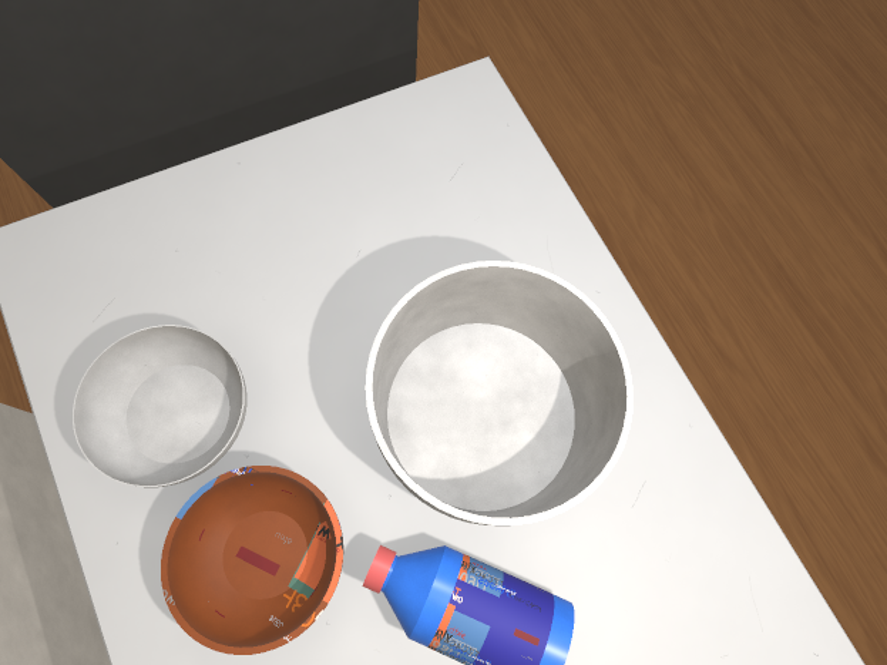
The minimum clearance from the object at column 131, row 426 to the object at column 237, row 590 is 10 millimetres.
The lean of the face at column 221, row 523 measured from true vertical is 52 deg.
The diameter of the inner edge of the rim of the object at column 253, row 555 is 113 millimetres.
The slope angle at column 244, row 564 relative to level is 0 deg.
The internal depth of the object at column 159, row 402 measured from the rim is 40 millimetres.
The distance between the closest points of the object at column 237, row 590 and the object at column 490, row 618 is 17 millimetres.
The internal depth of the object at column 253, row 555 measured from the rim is 41 millimetres.
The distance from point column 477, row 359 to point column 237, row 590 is 256 millimetres.
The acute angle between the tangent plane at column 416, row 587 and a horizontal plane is 35 deg.
